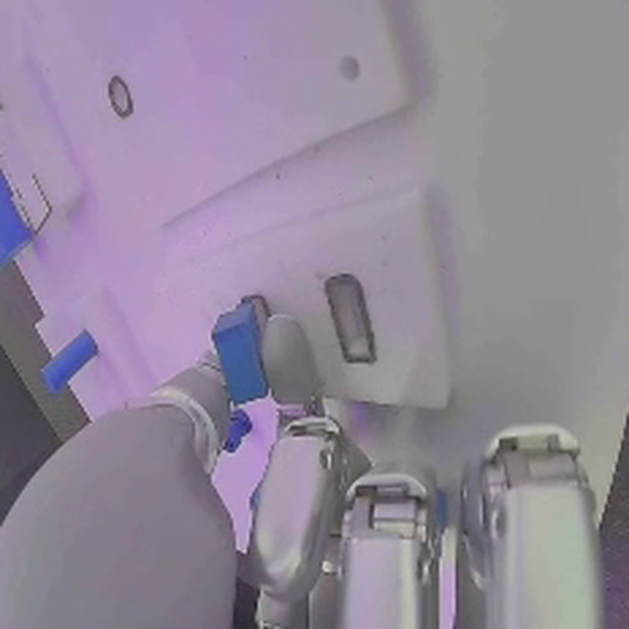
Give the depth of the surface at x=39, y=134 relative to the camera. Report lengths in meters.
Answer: ~0.141m
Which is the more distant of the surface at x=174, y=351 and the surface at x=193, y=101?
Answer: The surface at x=174, y=351
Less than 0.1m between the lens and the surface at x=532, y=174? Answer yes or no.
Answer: Yes
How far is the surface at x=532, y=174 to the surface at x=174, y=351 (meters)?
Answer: ~0.161m
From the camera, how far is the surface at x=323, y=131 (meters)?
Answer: ~0.088m
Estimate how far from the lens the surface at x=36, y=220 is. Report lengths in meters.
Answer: ~0.161m
